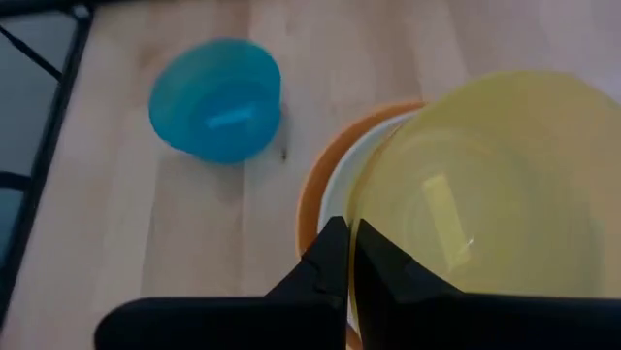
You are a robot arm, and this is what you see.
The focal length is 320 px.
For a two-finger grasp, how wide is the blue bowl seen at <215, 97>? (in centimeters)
12.1 cm
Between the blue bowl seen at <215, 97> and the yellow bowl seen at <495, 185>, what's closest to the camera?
the yellow bowl
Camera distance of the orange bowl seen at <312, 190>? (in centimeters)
20.2 cm
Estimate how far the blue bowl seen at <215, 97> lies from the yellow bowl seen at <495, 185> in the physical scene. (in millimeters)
276 mm
